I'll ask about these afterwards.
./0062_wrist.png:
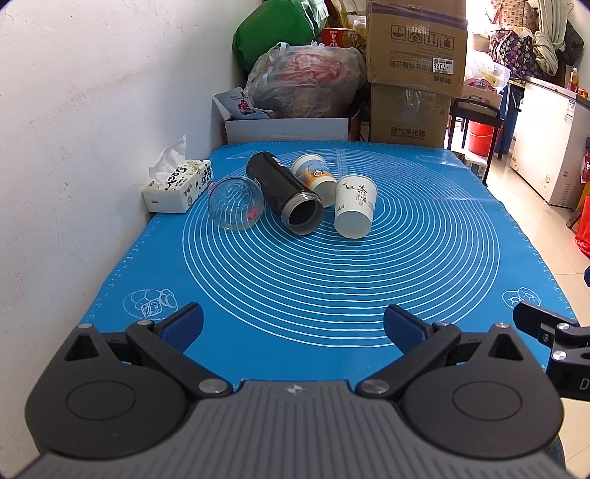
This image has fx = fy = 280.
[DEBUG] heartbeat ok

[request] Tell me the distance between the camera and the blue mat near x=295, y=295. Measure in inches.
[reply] 11.9
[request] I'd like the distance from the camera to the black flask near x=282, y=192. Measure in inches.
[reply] 14.8
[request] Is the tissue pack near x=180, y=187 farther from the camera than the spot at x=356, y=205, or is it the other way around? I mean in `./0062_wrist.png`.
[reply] tissue pack near x=180, y=187
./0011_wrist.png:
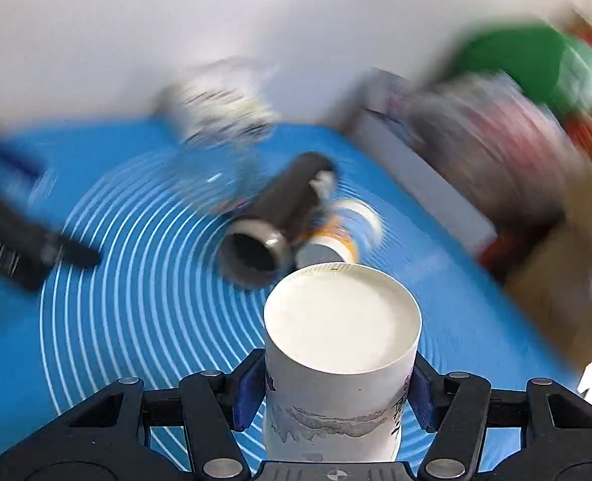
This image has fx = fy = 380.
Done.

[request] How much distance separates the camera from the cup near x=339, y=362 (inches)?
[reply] 3.7
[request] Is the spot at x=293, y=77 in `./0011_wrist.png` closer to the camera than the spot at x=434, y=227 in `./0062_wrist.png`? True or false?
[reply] False.
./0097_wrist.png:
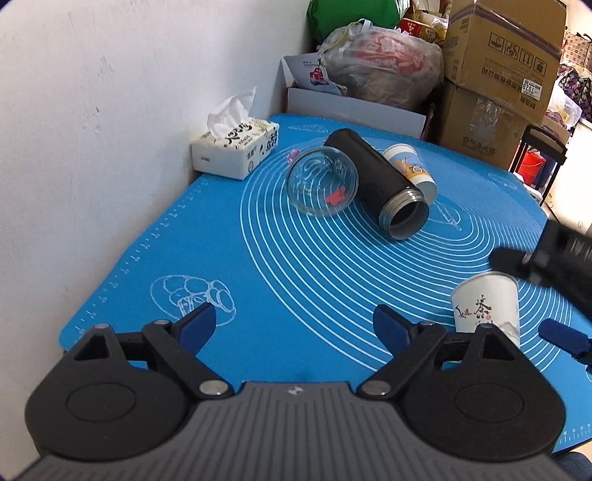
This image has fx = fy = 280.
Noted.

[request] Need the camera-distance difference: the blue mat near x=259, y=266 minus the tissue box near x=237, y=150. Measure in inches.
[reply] -3.3
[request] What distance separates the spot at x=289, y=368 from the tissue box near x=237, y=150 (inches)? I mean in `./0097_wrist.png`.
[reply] 10.7
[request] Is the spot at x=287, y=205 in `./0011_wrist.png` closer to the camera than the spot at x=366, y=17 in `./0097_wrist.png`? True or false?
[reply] True.
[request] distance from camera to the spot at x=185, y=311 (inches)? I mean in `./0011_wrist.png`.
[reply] 10.6
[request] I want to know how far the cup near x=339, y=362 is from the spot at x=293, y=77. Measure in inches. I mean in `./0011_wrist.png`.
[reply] 22.2
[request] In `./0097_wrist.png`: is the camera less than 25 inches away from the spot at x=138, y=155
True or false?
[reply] True.
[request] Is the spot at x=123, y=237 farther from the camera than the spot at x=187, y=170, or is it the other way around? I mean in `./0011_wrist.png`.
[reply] spot at x=187, y=170
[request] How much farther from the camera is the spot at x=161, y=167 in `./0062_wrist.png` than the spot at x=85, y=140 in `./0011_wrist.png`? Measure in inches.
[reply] 2.9
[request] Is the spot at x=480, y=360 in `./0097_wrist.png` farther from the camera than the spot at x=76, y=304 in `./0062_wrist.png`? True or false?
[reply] False.
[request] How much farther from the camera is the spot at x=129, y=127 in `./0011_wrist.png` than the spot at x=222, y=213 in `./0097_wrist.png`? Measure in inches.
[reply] 4.0
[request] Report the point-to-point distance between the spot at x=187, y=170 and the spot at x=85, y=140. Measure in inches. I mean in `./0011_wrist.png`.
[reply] 5.0
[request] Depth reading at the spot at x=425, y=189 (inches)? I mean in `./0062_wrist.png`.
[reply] 19.0
